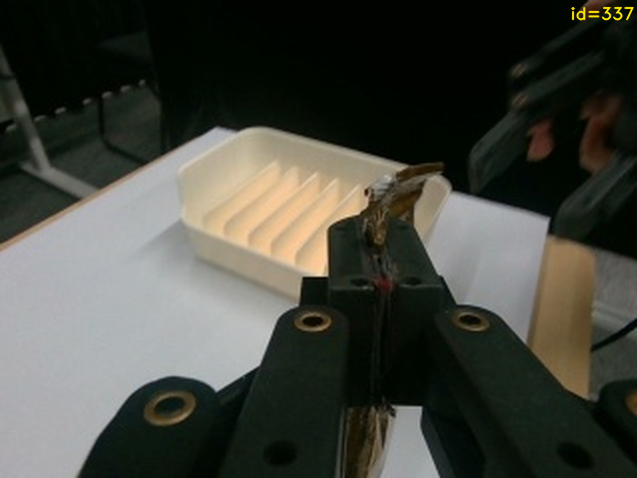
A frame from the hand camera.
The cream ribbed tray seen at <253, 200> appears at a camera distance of 0.421 m.
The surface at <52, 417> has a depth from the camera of 0.307 m.
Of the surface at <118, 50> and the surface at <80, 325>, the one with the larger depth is the surface at <118, 50>.
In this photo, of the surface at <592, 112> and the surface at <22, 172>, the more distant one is the surface at <22, 172>.
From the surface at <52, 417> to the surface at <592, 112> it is 0.407 m.
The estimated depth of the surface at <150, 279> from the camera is 0.419 m.
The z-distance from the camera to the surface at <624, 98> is 0.219 m.
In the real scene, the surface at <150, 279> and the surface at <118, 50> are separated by 1.491 m, point to point.
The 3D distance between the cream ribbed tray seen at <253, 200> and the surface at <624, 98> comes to 0.302 m.
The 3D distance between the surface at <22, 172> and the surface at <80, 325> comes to 1.740 m.
